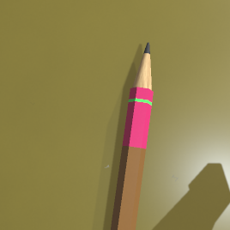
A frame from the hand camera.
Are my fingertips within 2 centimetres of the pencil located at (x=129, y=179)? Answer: Yes
